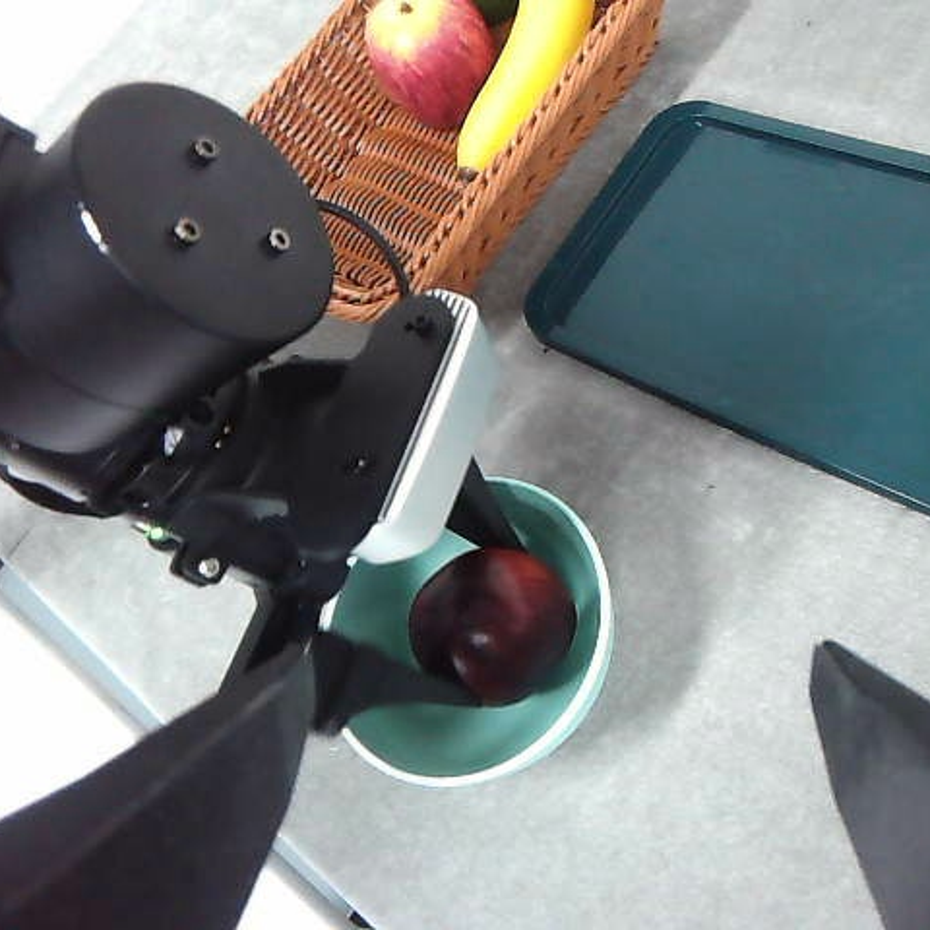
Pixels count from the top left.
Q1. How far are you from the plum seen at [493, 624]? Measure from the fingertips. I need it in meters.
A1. About 0.18 m

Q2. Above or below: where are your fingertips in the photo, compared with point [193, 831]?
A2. Above

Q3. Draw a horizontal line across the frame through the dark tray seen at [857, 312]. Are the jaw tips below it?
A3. Yes

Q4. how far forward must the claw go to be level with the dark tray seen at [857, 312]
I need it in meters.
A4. About 0.29 m

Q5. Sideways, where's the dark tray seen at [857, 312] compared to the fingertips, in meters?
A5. 0.13 m to the right

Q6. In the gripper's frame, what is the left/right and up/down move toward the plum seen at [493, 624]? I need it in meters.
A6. 0.02 m to the left / 0.09 m down

